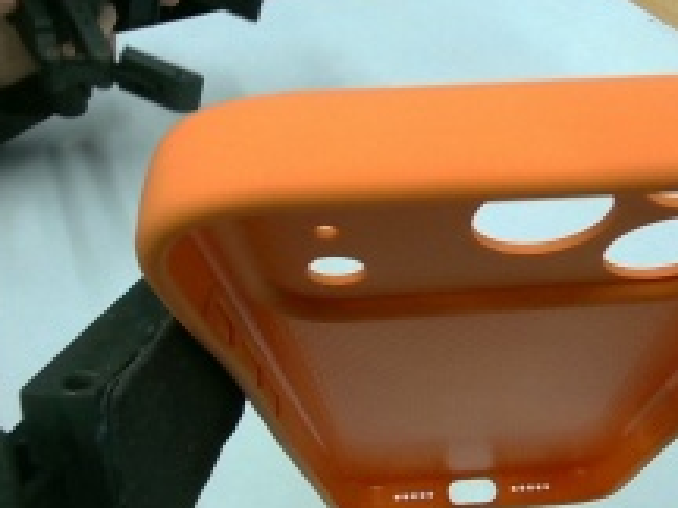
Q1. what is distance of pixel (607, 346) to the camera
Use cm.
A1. 8.8 centimeters.

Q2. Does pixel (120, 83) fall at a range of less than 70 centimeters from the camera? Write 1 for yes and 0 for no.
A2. 1

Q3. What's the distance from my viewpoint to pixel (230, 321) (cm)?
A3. 7.6 centimeters.

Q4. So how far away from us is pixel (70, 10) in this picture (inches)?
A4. 14.2 inches.

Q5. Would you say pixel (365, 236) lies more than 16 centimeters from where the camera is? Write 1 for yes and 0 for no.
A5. 0

